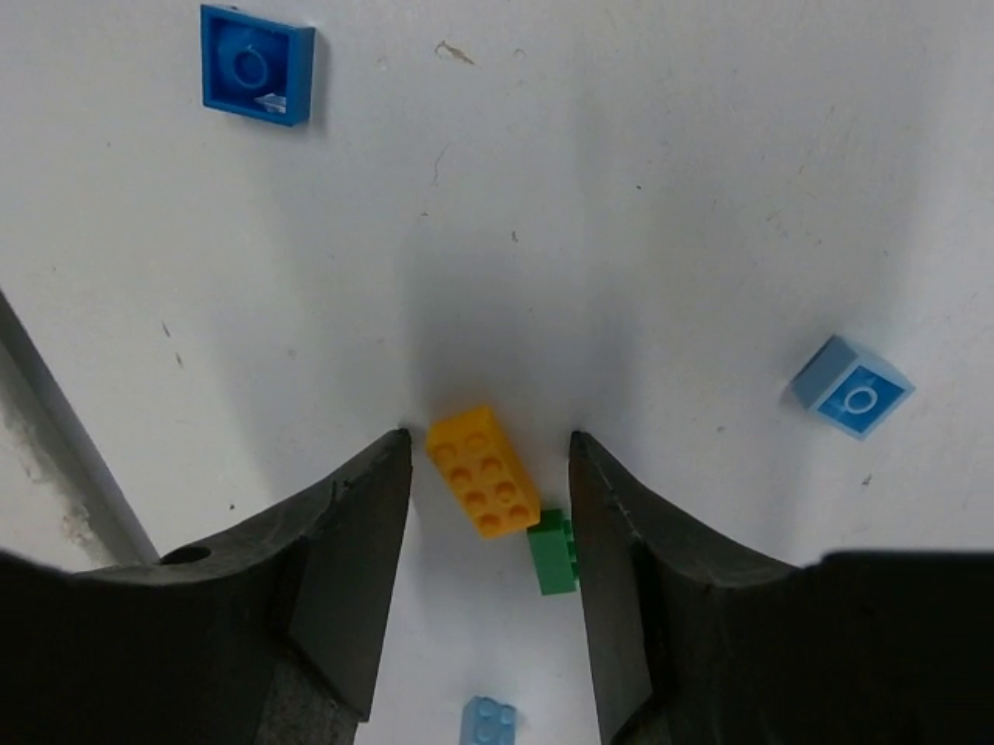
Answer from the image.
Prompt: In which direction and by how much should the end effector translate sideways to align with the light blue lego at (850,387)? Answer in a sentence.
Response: The left/right displacement of the light blue lego at (850,387) relative to the tool tip is 7.7 centimeters right.

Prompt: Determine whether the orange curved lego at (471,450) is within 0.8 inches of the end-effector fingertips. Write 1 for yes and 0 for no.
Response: 1

